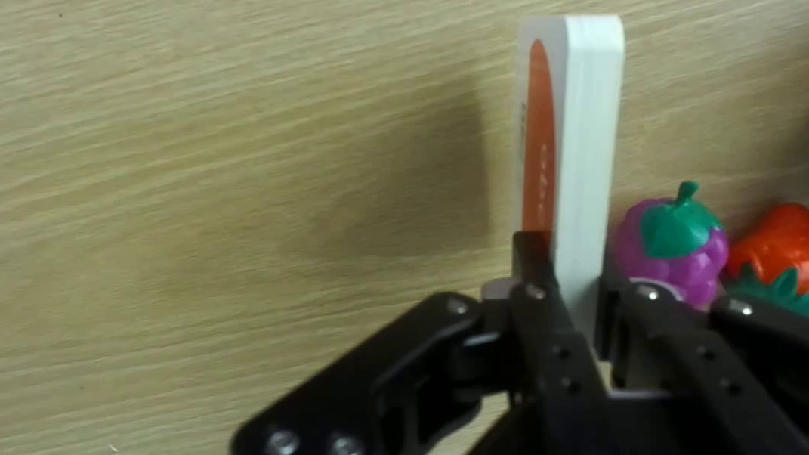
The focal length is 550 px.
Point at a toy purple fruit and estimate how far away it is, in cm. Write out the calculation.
Pixel: (669, 237)
Edges: (626, 214), (726, 258)
Apparent size = √((726 - 626)² + (258 - 214)²) = 109 px
Physical size ≈ 4.4 cm
Depth = focal length × physical size / apparent size = 550 × 4.4 / 109 = 22.2 cm
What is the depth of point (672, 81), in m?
0.25
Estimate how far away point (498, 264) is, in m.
0.27
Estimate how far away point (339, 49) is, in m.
0.24
